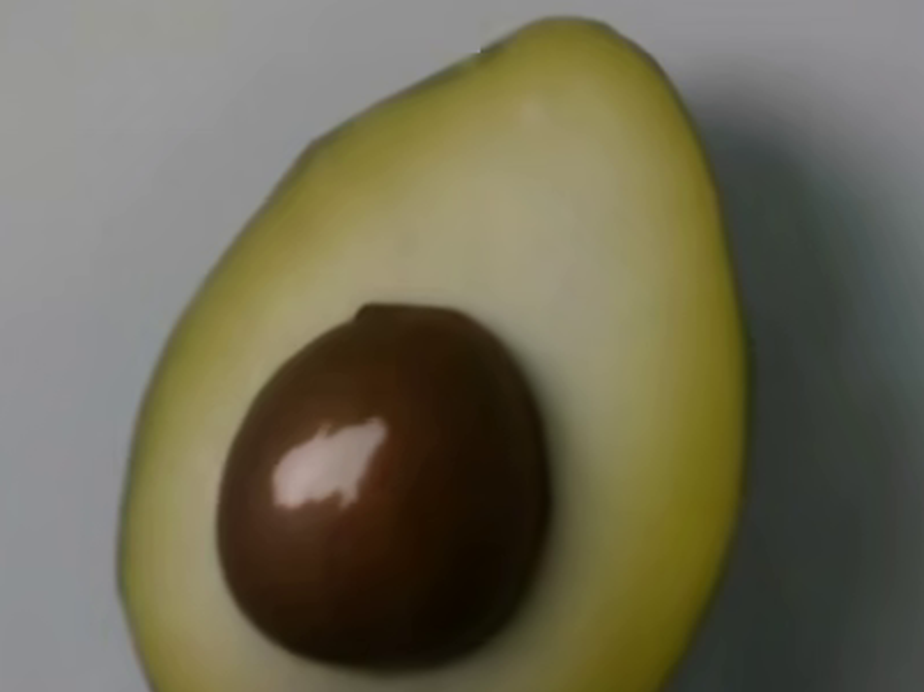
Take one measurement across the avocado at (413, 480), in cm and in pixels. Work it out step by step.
Physical size ≈ 7.3 cm
Edge pixels: (131, 630), (737, 310)
Apparent size = √((737 − 131)² + (630 − 310)²) = 685 px
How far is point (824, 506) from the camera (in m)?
0.176
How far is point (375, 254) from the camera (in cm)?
14.7
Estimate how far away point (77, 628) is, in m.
0.200
